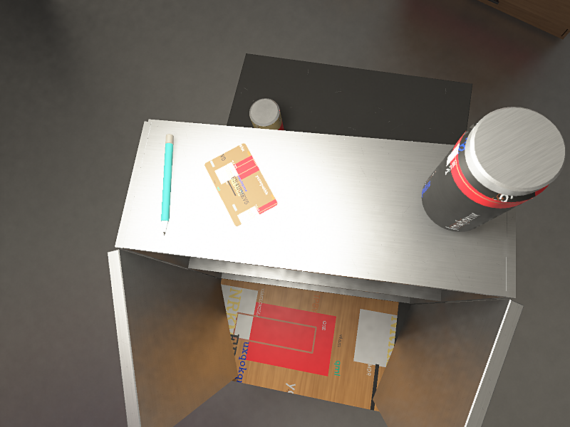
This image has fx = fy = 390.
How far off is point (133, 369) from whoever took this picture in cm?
around 40.7 centimeters
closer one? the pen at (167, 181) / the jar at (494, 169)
the jar
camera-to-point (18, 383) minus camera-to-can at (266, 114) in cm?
around 63.7 centimeters
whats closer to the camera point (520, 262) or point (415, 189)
point (415, 189)
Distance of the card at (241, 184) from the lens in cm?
around 44.3 centimeters
